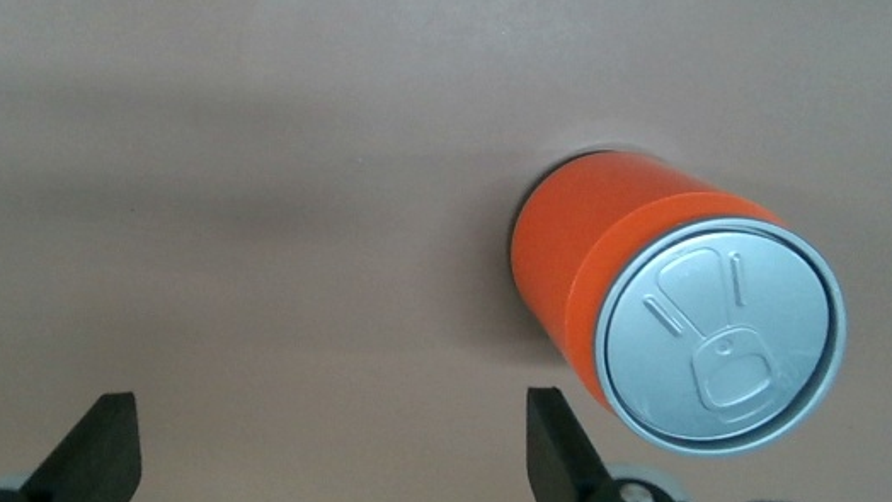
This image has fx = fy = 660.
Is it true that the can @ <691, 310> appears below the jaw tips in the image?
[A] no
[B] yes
A
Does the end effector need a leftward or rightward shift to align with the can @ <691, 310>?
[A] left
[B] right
B
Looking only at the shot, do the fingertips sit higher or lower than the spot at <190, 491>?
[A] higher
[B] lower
A
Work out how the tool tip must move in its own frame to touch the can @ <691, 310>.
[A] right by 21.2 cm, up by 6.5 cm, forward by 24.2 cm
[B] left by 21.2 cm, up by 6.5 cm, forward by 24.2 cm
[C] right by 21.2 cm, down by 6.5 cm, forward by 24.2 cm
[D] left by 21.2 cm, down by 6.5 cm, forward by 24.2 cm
C
